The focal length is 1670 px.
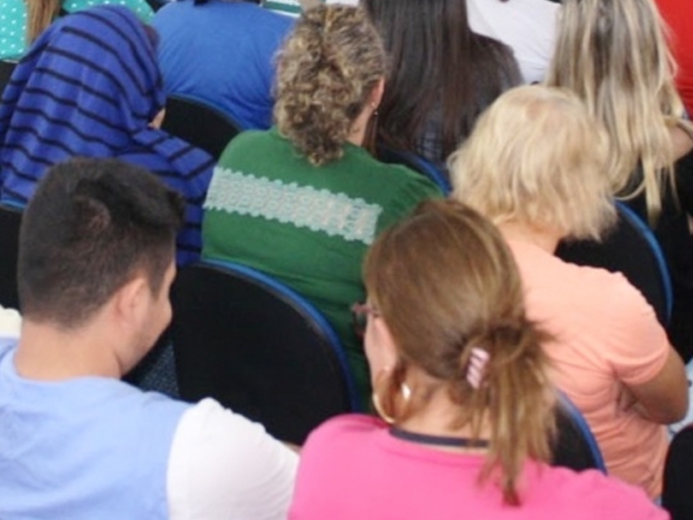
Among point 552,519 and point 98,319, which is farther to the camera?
point 98,319

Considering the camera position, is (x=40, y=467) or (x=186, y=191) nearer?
(x=40, y=467)

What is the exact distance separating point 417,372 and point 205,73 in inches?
87.5

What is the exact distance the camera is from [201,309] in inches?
110

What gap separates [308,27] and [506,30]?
4.92 ft

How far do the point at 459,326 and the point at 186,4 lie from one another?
238cm

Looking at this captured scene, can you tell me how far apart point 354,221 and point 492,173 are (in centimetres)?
26

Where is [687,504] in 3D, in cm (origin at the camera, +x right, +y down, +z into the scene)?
(46, 33, 229)

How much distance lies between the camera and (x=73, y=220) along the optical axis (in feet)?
6.76

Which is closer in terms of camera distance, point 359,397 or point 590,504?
point 590,504

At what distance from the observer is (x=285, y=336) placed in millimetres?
2677

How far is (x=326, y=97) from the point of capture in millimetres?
2782

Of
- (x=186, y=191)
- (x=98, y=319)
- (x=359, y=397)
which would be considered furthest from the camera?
(x=186, y=191)

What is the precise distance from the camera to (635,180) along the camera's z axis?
11.3 ft

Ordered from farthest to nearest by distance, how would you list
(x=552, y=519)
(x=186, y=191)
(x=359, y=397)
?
(x=186, y=191) → (x=359, y=397) → (x=552, y=519)

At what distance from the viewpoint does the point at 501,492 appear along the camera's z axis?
172cm

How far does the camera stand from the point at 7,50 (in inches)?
167

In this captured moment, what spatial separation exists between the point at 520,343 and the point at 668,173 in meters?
1.77

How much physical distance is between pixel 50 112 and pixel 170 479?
1.53 m

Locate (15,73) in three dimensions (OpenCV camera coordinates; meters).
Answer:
(-0.68, -0.38, 3.37)

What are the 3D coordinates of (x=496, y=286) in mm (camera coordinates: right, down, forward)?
(161, 28, 1810)

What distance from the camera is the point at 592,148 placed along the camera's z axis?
8.80ft

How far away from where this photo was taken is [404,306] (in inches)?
72.0
